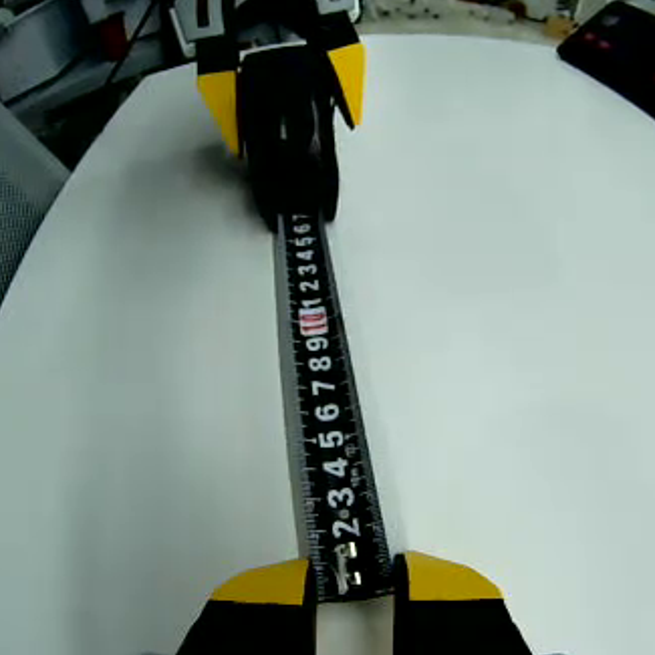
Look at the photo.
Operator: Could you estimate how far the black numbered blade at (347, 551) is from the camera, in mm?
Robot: 116
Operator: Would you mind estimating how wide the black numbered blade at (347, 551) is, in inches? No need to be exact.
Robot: 1
